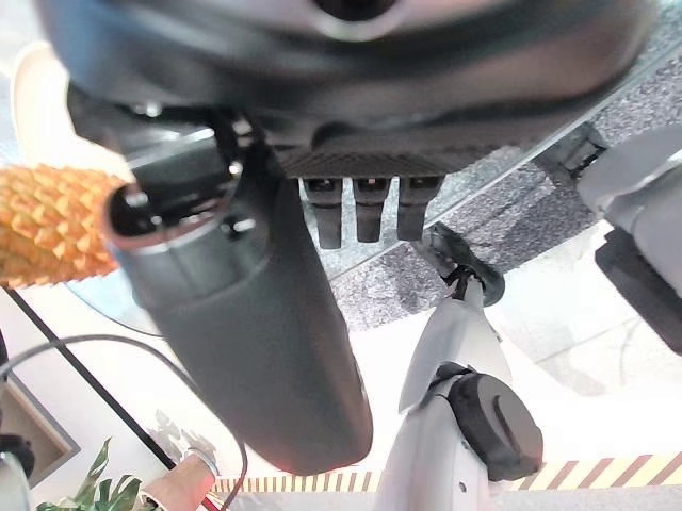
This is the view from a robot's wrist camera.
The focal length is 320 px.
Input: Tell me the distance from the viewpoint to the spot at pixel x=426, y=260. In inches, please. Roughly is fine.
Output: Somewhere near 26 in.
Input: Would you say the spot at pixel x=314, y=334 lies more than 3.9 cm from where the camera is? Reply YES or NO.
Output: YES
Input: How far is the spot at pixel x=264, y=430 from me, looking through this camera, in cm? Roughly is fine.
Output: 8 cm, roughly.
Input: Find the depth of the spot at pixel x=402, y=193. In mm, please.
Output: It's 122 mm away.
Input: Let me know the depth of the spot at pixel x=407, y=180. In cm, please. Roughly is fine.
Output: Its depth is about 11 cm.
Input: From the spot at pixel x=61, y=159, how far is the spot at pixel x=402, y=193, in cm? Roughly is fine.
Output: About 33 cm.
